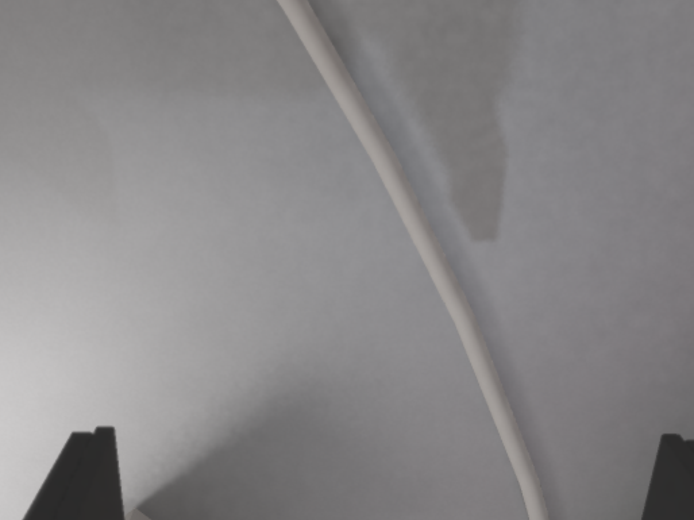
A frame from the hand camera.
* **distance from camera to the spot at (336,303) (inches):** 6.2
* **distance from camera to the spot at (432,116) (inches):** 5.7
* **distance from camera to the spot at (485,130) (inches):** 5.7
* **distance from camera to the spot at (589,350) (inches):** 6.4
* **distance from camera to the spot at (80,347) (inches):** 6.4
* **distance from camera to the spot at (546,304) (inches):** 6.2
